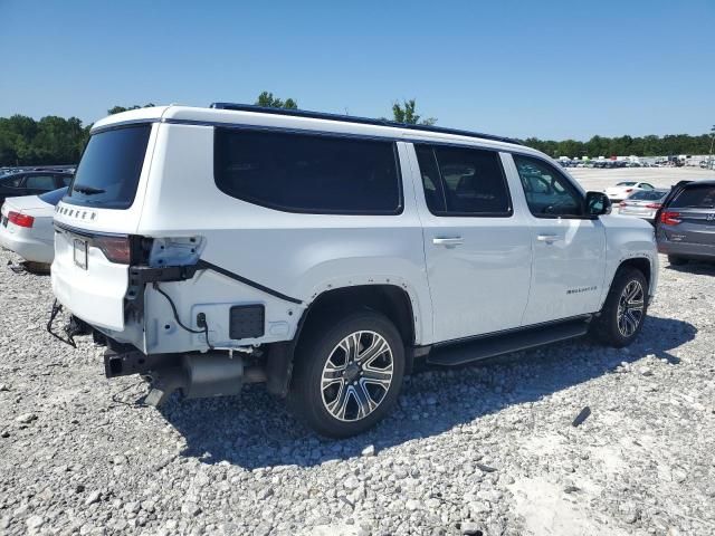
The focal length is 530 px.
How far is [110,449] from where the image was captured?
338 cm

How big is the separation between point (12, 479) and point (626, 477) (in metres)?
3.63

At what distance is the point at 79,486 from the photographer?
9.76 ft

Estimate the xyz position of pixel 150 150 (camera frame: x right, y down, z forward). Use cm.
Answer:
(-112, -64, 287)

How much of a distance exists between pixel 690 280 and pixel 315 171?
28.7 feet

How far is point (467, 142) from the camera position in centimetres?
417

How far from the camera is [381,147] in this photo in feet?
12.0

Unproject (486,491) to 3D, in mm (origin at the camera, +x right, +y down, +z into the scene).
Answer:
(749, 1299, 3076)

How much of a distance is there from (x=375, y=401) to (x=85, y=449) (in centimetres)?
190

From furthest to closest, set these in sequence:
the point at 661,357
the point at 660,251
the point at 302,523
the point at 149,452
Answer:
1. the point at 660,251
2. the point at 661,357
3. the point at 149,452
4. the point at 302,523

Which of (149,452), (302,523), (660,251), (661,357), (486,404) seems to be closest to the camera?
(302,523)

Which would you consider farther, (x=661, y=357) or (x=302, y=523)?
(x=661, y=357)

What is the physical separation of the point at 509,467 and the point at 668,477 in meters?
0.97

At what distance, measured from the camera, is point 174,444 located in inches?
136

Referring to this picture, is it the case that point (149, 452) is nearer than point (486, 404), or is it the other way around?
point (149, 452)

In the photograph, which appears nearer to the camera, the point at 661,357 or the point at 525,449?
the point at 525,449

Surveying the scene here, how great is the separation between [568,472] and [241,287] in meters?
2.30

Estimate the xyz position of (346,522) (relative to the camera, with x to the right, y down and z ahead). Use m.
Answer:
(-0.06, 1.34, 2.79)

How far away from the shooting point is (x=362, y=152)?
11.7 ft

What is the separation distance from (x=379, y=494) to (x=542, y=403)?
6.09 ft

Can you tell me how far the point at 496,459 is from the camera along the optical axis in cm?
342

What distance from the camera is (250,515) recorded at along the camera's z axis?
282 cm

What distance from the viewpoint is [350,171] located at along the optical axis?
3.50 meters
